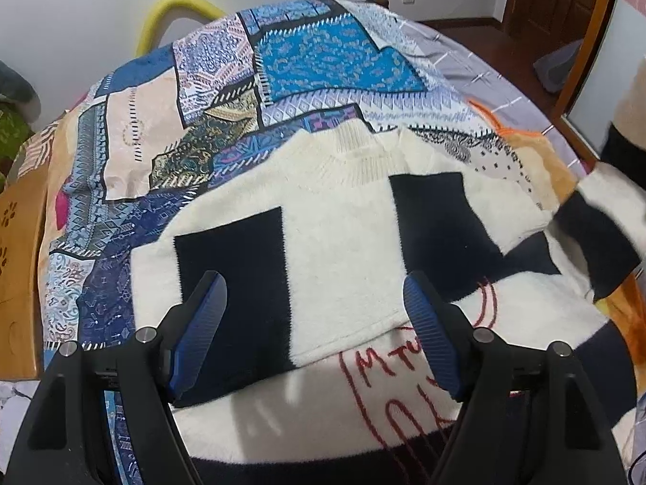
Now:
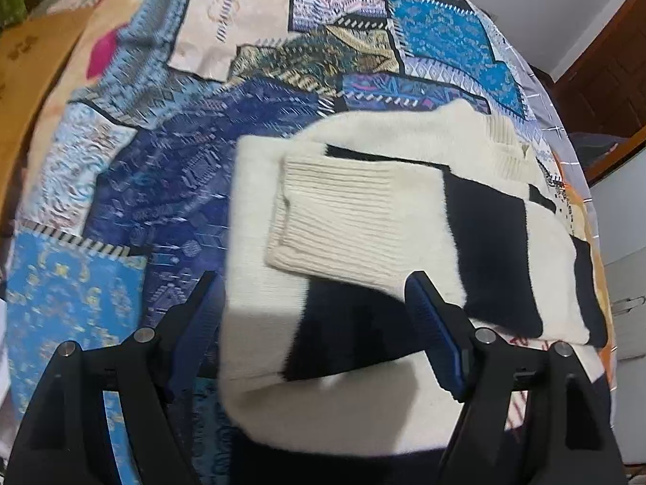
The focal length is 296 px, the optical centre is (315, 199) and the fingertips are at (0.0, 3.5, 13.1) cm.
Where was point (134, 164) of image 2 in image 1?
[94, 286]
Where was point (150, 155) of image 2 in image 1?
[102, 277]
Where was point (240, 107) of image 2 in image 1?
[141, 223]
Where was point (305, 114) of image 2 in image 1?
[172, 213]
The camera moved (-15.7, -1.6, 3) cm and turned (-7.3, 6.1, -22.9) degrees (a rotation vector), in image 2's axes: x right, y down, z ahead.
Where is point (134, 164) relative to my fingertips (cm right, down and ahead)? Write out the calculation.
Match in image 1: (94, 286)
Lens distortion: too large to triangulate
Depth ~ 22.6 cm
Right of the camera ~ -16.1 cm
Down from the camera ~ -3.1 cm
Offset = (right, down, depth) - fingertips = (-16.1, -3.1, 22.6) - (0.0, 3.5, 13.1) = (-16.1, -6.6, 9.5) cm
Between the fingers? no
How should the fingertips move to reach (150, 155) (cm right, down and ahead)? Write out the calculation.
Match in image 1: (102, 277)
Lens distortion: too large to triangulate
Depth ~ 23.1 cm
Right of the camera ~ -14.6 cm
Down from the camera ~ -3.9 cm
Offset = (right, down, depth) - fingertips = (-14.6, -3.9, 23.1) - (0.0, 3.5, 13.1) = (-14.6, -7.4, 10.0) cm
Between the fingers? no
